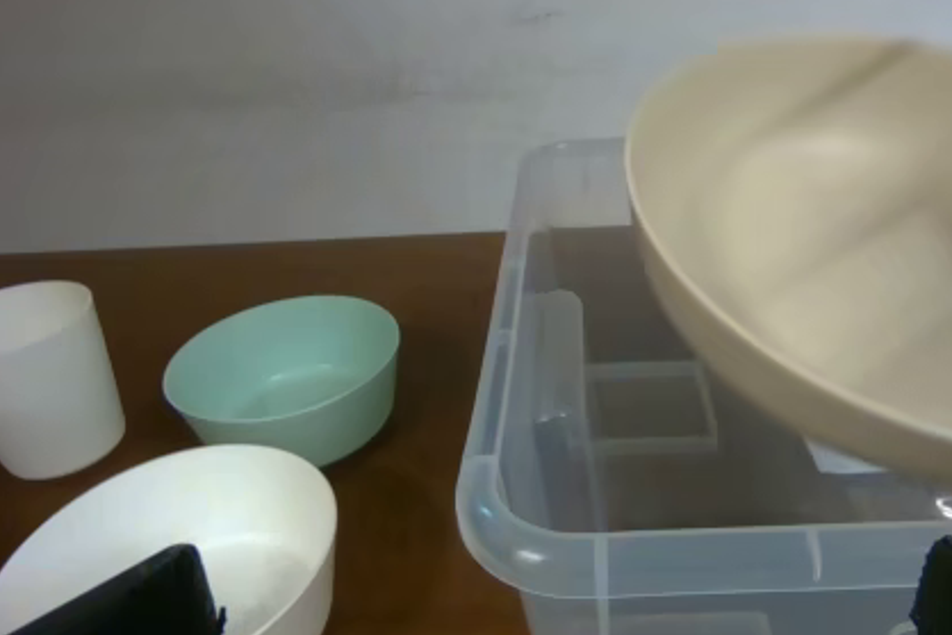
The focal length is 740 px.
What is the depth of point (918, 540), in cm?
15.5
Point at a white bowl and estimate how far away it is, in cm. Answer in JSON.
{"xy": [231, 499], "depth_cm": 31.5}
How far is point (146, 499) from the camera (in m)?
0.305
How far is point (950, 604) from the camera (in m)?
0.089
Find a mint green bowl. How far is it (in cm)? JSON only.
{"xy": [281, 378], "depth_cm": 43.1}
